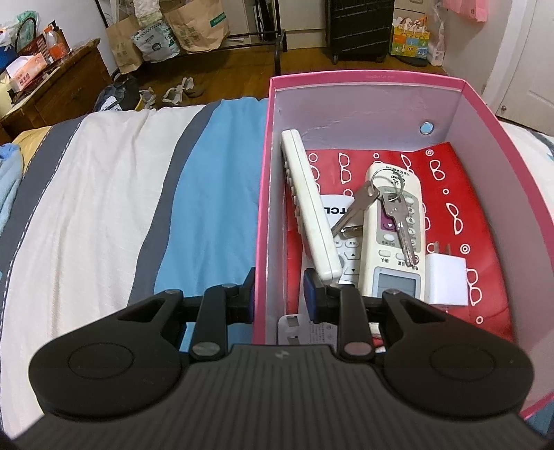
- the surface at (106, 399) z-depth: 0.036 metres
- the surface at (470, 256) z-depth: 0.180 metres
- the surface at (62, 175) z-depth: 0.334 metres
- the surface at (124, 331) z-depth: 0.061 metres
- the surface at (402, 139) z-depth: 0.257 metres
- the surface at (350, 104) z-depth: 0.229 metres
